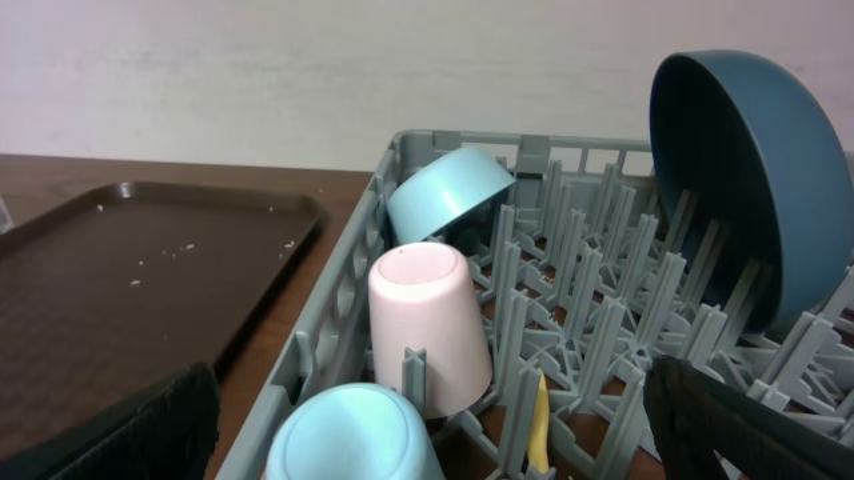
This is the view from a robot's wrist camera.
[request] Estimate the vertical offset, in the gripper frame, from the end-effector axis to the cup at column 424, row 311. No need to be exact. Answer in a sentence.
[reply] The up/down offset of the cup at column 424, row 311 from the tool axis, in gripper coordinates, is 6 cm down.
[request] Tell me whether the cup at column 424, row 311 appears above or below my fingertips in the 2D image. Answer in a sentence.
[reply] In the 2D image, the cup at column 424, row 311 is above the fingertips.
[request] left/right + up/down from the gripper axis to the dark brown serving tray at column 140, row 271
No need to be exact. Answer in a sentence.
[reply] To center the dark brown serving tray at column 140, row 271 on the tool axis, the gripper moves 27 cm left and 12 cm down.
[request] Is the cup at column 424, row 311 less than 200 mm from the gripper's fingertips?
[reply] yep
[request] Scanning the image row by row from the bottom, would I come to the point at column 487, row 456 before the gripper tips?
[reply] Yep.
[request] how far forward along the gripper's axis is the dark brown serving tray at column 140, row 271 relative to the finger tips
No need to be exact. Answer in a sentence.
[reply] The fingertips would draw level with the dark brown serving tray at column 140, row 271 after a forward move of 28 cm.
